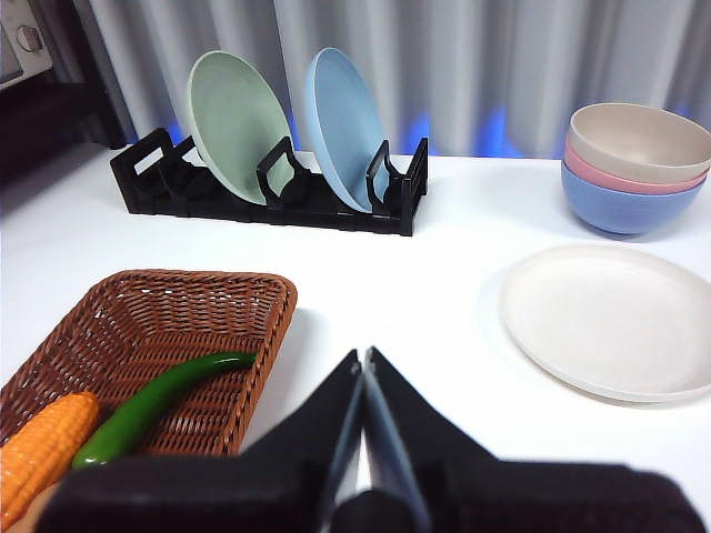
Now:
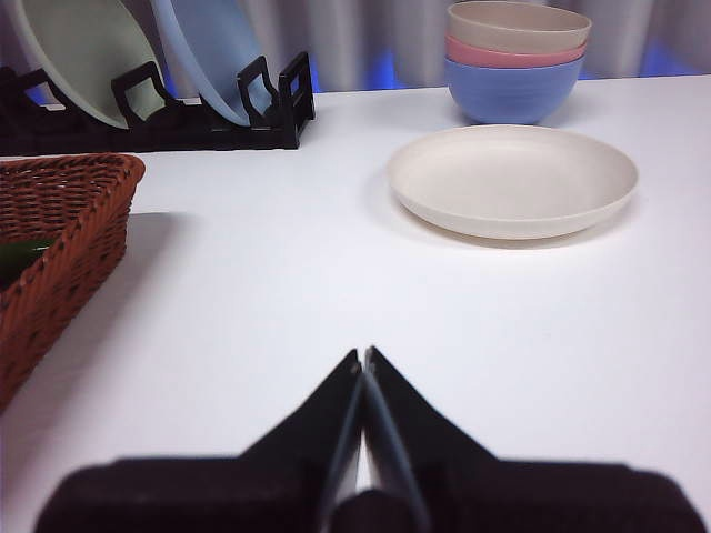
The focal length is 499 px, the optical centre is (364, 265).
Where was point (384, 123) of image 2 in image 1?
[494, 207]
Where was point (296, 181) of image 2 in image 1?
[411, 280]
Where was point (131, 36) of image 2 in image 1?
[270, 110]
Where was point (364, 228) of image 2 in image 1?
[475, 351]
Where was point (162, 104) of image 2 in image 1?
[292, 175]
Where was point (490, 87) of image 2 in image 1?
[606, 202]
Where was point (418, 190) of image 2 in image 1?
[526, 313]
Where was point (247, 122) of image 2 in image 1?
[368, 210]
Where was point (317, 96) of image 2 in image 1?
[430, 162]
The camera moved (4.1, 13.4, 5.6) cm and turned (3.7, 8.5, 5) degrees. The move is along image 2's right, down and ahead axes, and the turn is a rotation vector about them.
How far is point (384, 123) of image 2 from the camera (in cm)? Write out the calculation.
Match in image 1: (494, 207)
Lens distortion: small
With the camera's turn undone = (494, 207) rotated by (-3.7, -8.5, -5) degrees = (413, 233)
Shift in y = 233 - 123 = 110 px
Pixels from centre = 233 - 265 = -32 px
Depth = (focal length × move down - pixels from centre × move ahead) / shift = (499 × 13.4 - (-32) × 5.6) / 110 = (6686.6 - (-179.2)) / 110 = 6865.8 / 110 = 62.4 cm
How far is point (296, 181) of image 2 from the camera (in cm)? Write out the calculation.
Match in image 1: (411, 280)
Lens distortion: small
With the camera's turn undone = (411, 280) rotated by (-3.7, -8.5, -5) degrees = (339, 311)
Shift in y = 311 - 181 = 130 px
Pixels from centre = 311 - 265 = 46 px
Depth = (focal length × move down - pixels from centre × move ahead) / shift = (499 × 13.4 - 46 × 5.6) / 130 = (6686.6 - 257.6) / 130 = 6429 / 130 = 49.5 cm
